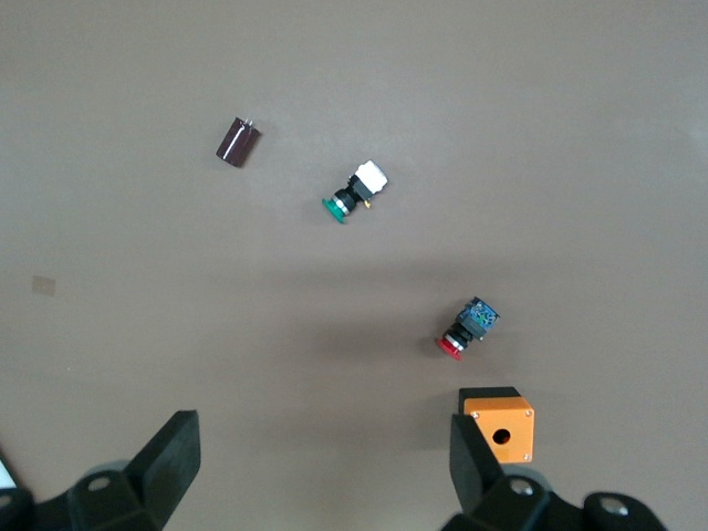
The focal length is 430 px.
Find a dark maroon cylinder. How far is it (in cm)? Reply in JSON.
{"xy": [239, 141], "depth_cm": 49.7}
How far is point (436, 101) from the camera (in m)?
0.512
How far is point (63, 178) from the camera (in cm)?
52.9
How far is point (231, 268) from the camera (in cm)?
54.6
